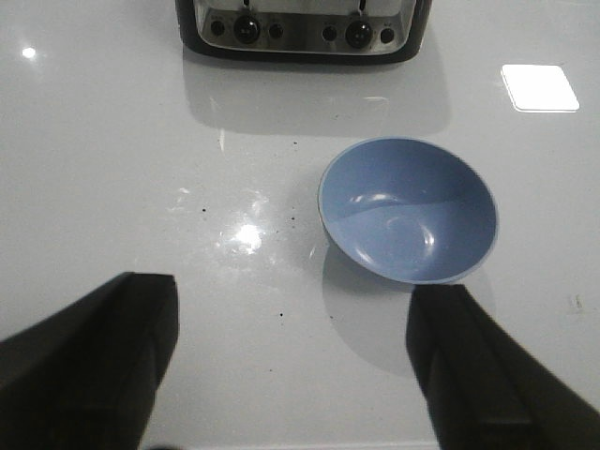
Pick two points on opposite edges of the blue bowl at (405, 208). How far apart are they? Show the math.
Actual span ≈ 13.4 cm
Edge pixels: (326, 169), (489, 251)
Apparent span = √((489 - 326)² + (251 - 169)²) = 182 px
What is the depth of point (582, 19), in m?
0.60
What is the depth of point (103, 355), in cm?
8.2
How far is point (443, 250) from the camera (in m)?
0.38
